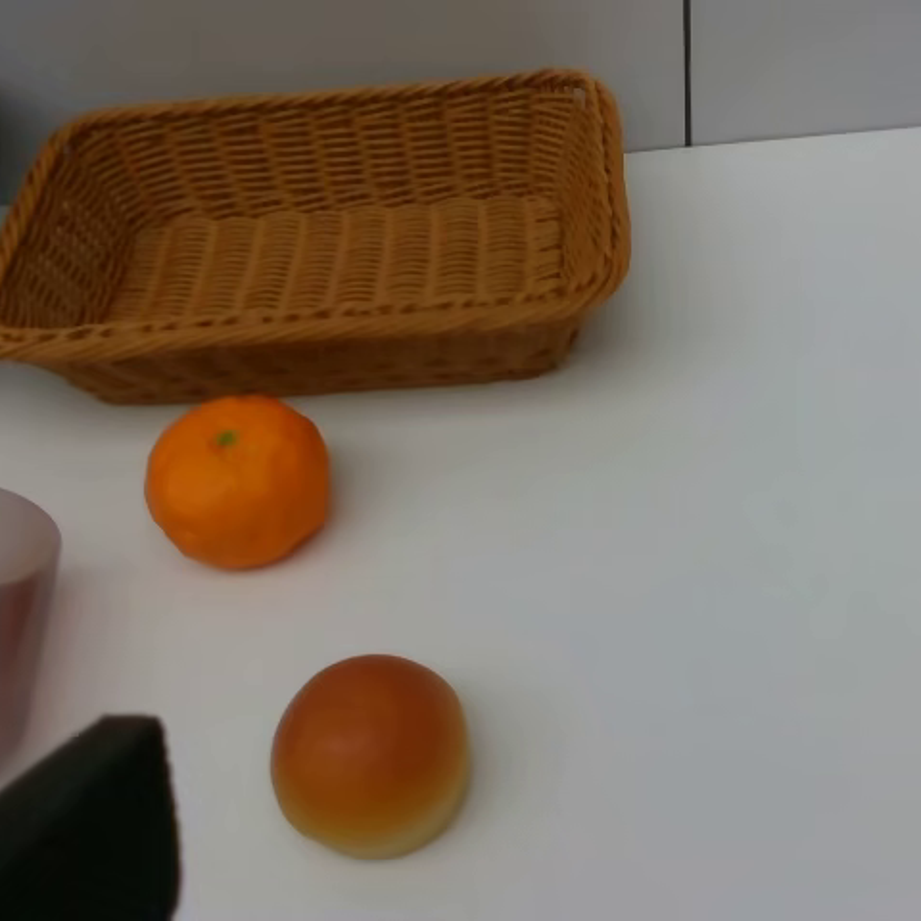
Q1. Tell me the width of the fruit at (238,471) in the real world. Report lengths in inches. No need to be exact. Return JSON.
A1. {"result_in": 3}

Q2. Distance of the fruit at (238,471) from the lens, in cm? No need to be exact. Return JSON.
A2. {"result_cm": 44}

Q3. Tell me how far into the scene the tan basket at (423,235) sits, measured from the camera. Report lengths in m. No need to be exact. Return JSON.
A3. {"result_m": 0.58}

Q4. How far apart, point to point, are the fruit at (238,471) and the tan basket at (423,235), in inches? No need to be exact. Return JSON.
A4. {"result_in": 8}

